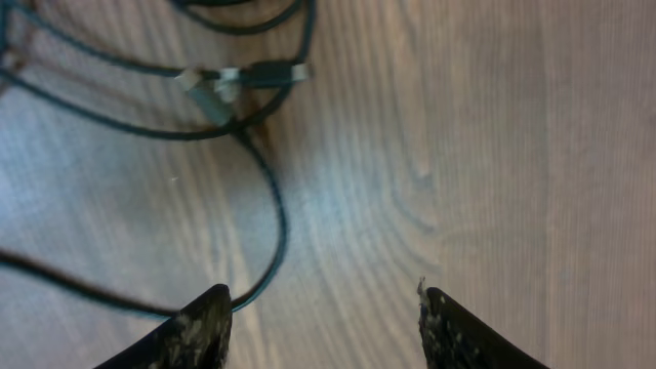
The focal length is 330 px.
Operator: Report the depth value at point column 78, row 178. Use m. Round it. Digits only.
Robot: 0.16
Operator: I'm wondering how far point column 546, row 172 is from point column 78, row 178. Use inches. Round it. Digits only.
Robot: 11
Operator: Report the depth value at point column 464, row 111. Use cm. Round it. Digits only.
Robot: 20
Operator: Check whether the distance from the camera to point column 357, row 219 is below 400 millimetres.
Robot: Yes.
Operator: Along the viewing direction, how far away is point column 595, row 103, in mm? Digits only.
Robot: 228
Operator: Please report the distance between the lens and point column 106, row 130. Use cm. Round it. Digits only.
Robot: 16
